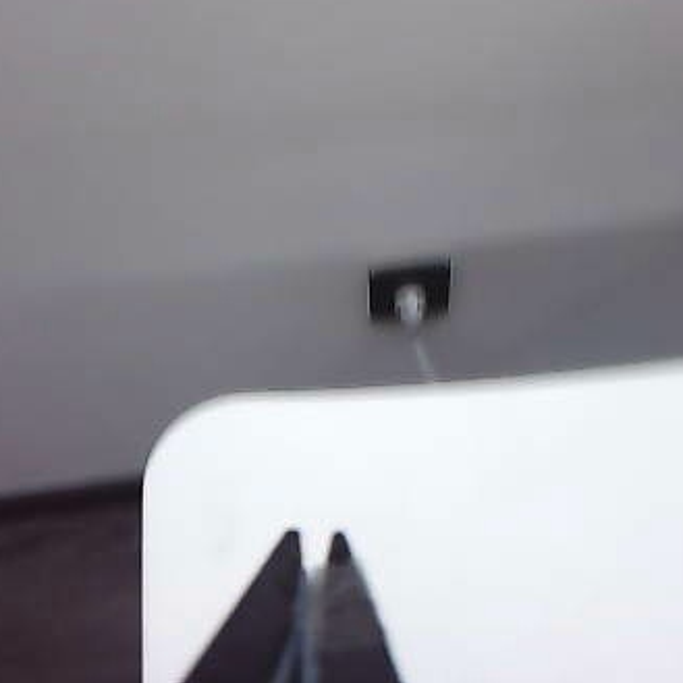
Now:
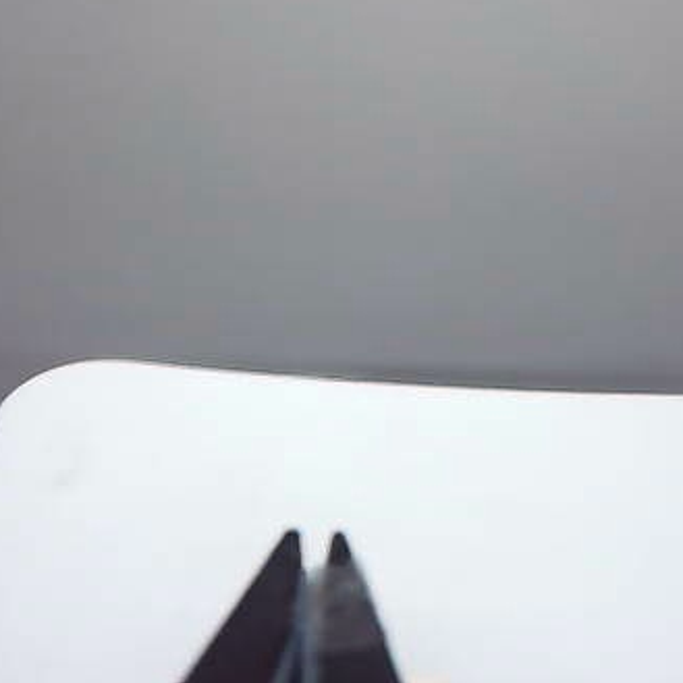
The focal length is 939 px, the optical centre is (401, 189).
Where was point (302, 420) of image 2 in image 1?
[412, 446]
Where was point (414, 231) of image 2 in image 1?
[472, 127]
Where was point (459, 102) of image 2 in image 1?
[507, 1]
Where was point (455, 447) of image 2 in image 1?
[560, 455]
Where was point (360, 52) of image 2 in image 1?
out of view
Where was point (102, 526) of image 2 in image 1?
hidden
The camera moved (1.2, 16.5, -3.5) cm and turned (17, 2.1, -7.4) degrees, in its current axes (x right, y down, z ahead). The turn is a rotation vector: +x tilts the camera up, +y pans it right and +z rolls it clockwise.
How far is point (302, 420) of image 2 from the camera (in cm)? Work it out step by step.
Match in image 1: (412, 446)
Lens distortion: small
With the camera's turn undone = (412, 446) rotated by (-17, -2.1, 7.4) degrees = (319, 779)
Shift in y = 779 − 420 = 359 px
Pixels from centre = 779 − 189 = 590 px
Depth = (focal length × move down − pixels from centre × move ahead) ÷ shift = (939 × 16.5 − 590 × (-3.5)) ÷ 359 = (15493.5 − (-2065)) ÷ 359 = 17558.5 ÷ 359 = 48.9 cm
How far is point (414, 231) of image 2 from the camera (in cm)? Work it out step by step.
Match in image 1: (472, 127)
Lens distortion: small
With the camera's turn undone = (472, 127) rotated by (-17, -2.1, 7.4) degrees = (428, 416)
Shift in y = 416 − 231 = 185 px
Pixels from centre = 416 − 189 = 227 px
Depth = (focal length × move down − pixels from centre × move ahead) ÷ shift = (939 × 16.5 − 227 × (-3.5)) ÷ 185 = (15493.5 − (-794.5)) ÷ 185 = 16288 ÷ 185 = 88.0 cm
